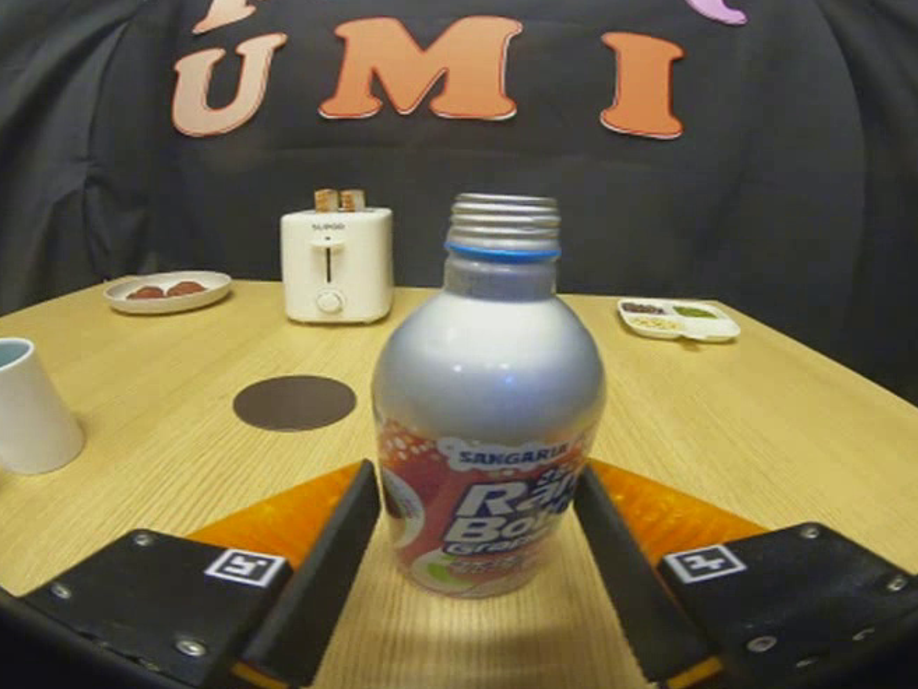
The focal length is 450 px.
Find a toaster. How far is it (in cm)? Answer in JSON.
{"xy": [336, 264], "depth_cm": 59.4}
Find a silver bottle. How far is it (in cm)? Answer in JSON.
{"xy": [488, 407], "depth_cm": 10.4}
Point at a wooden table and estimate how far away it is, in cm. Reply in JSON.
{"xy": [813, 449], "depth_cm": 27.1}
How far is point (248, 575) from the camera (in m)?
0.066
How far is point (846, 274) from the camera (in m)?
0.770
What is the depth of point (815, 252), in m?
0.777
